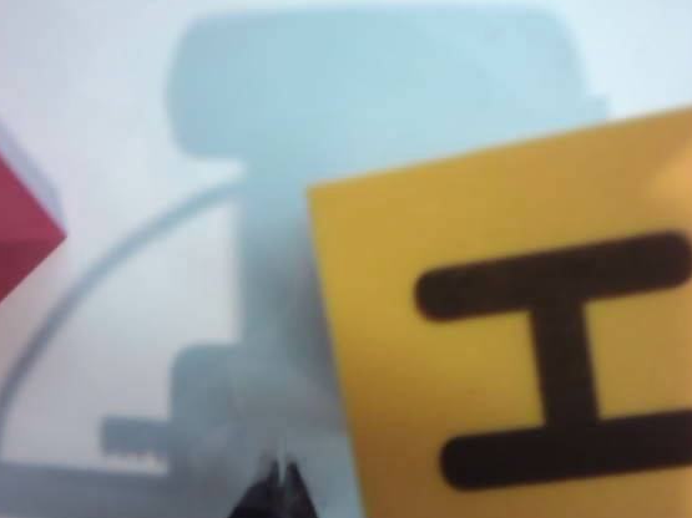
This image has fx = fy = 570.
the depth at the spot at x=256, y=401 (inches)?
About 4.7 in
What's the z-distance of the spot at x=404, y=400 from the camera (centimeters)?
About 6.6 cm
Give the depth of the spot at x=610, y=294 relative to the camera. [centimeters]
About 6.3 cm
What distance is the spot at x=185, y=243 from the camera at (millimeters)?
About 119 mm
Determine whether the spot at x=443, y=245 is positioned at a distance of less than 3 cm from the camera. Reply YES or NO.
NO
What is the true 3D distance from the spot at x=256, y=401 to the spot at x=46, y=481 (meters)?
About 0.052 m
